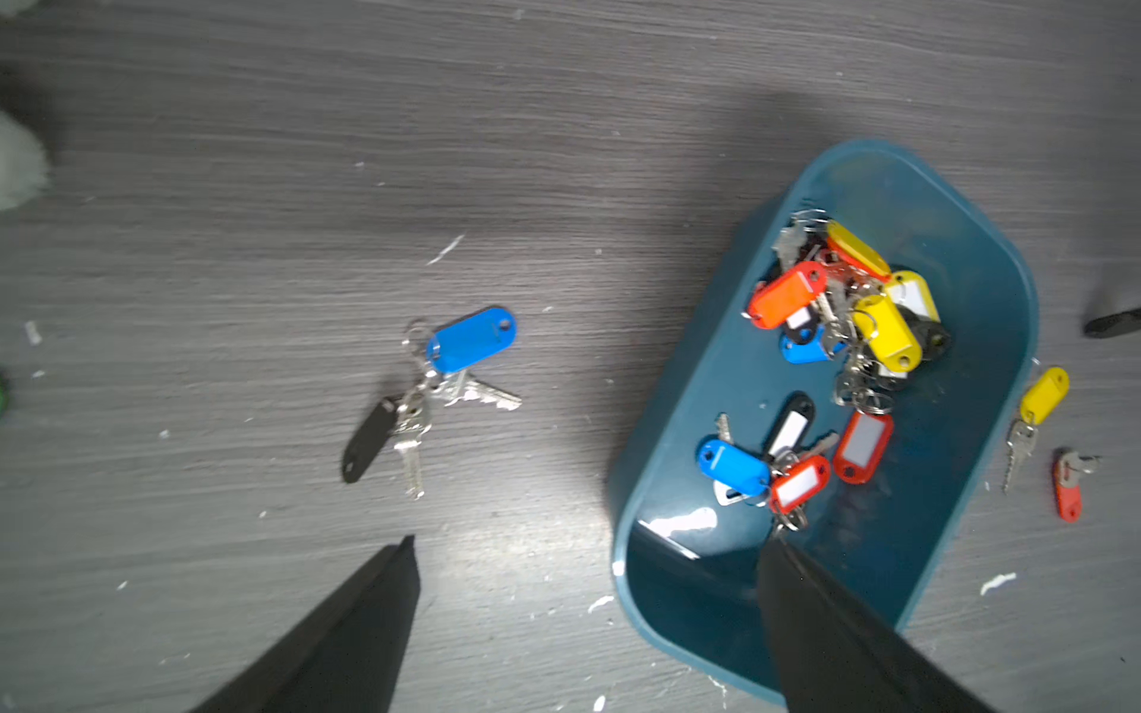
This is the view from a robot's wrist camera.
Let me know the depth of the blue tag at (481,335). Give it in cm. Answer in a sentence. The blue tag at (481,335) appears at a camera distance of 21.7 centimeters.
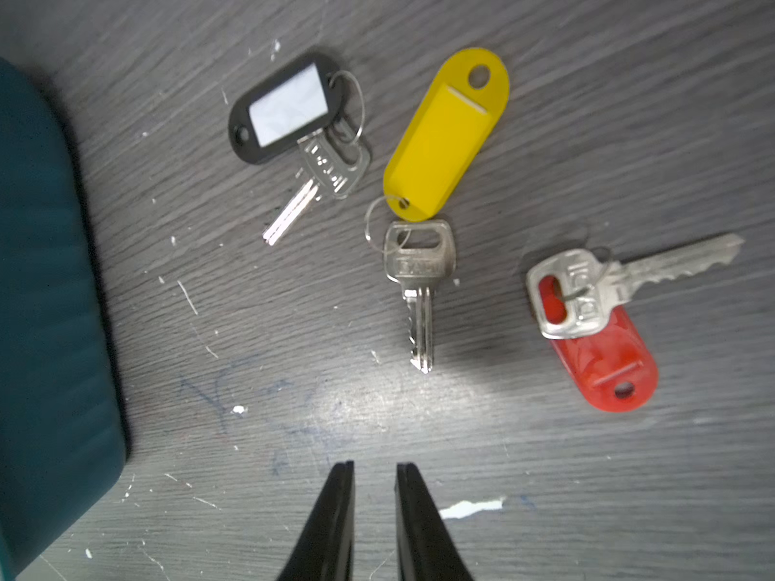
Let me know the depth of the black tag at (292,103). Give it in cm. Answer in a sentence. The black tag at (292,103) appears at a camera distance of 11.1 centimeters.
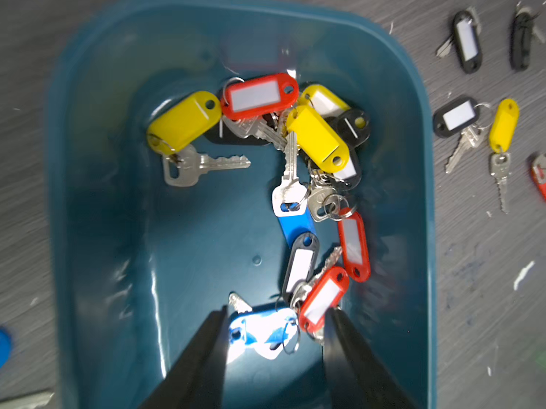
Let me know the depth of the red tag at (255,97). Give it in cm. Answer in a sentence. The red tag at (255,97) appears at a camera distance of 14.7 centimeters.
